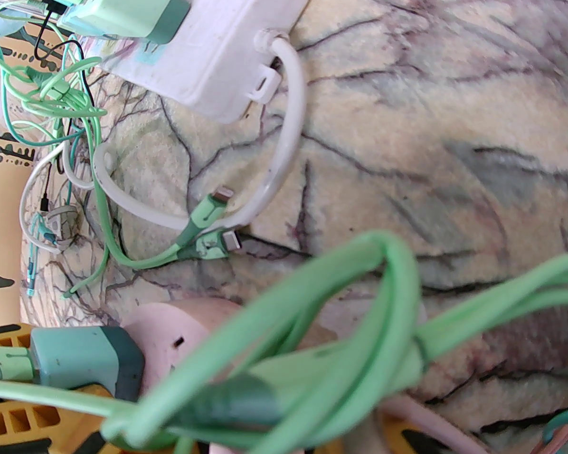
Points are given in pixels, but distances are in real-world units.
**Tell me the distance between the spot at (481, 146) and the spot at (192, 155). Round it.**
roughly 13 centimetres

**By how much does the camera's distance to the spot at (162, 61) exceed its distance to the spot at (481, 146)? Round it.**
roughly 5 centimetres

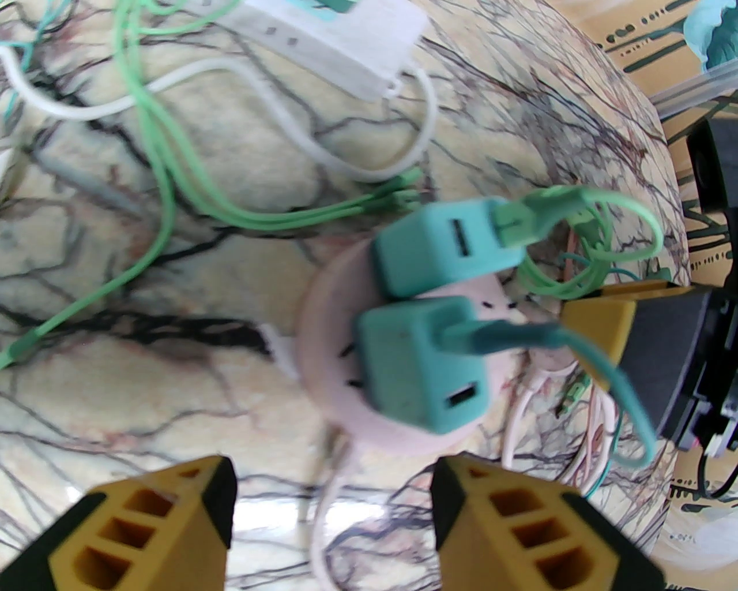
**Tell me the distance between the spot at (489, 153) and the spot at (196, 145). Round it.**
roughly 18 centimetres

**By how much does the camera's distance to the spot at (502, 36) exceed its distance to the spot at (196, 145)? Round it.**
roughly 10 centimetres

